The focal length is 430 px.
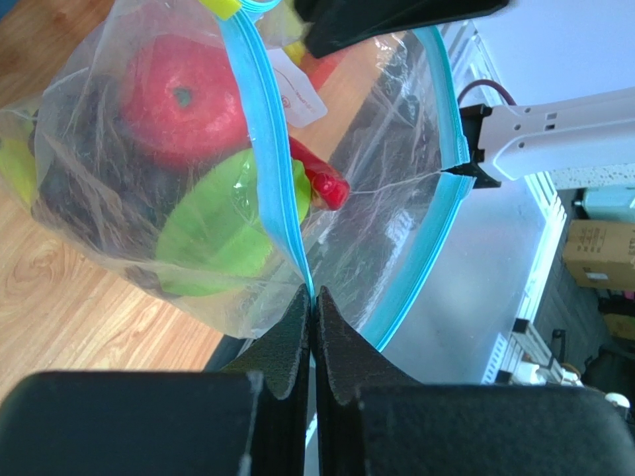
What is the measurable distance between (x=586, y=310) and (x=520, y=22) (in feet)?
11.438

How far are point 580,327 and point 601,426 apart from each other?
156.92 inches

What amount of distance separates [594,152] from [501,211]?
1.405 ft

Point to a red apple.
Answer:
(175, 99)

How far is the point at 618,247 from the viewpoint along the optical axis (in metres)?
2.912

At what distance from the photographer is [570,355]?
3239 mm

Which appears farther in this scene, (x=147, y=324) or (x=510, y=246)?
(x=510, y=246)

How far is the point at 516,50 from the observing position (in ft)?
2.273

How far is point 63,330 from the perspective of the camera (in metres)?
0.318

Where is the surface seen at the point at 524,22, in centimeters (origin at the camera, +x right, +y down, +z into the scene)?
(31.5, -32.7, 65.1)

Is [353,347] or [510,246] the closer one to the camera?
[353,347]

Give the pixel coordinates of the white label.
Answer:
[299, 89]

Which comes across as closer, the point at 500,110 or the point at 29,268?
the point at 29,268

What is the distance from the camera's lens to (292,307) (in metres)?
0.122

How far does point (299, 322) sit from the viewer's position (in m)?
0.110

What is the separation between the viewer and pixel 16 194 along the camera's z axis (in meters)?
0.282

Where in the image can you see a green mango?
(214, 223)

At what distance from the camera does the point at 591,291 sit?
3510mm

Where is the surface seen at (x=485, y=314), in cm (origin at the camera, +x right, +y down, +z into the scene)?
(29.3, 13.3, 74.5)

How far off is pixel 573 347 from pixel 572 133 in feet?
11.589
